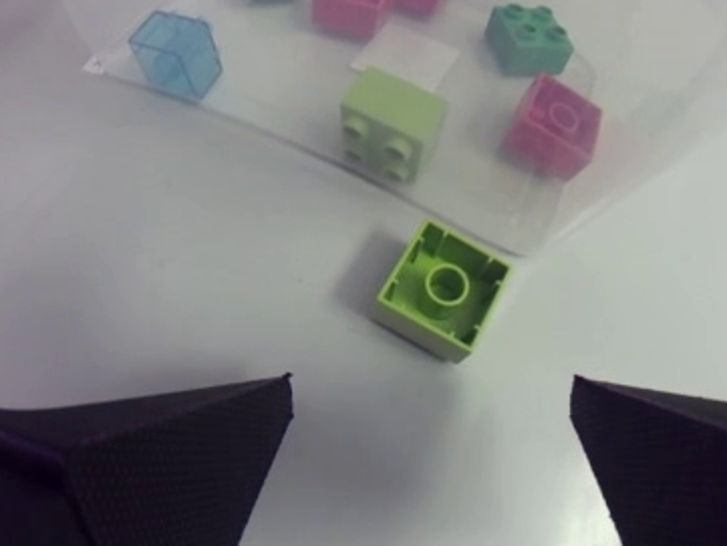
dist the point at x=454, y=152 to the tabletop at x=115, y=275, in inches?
About 5.0 in

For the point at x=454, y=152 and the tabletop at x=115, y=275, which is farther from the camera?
The tabletop at x=115, y=275

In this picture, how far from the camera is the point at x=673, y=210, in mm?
About 175 mm

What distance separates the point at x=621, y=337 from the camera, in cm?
About 15.2 cm

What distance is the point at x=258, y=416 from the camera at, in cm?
About 9.2 cm

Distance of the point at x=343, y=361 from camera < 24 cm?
Yep

